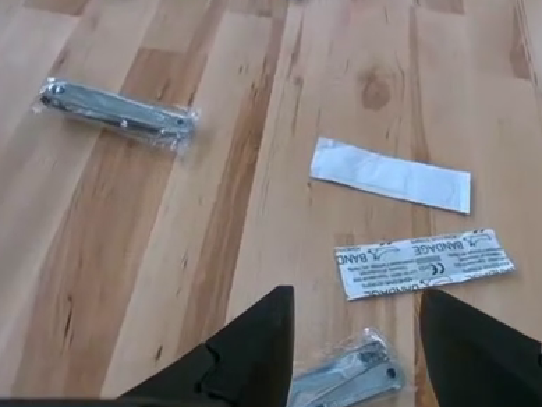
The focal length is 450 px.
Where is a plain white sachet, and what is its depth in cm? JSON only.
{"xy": [392, 176], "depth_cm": 25.6}
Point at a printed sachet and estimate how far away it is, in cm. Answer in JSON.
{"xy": [422, 265], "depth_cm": 22.9}
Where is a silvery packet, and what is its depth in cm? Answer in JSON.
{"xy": [336, 379], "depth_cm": 19.3}
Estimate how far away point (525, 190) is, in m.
0.264
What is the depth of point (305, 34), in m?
0.310
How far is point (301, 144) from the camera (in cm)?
26.0
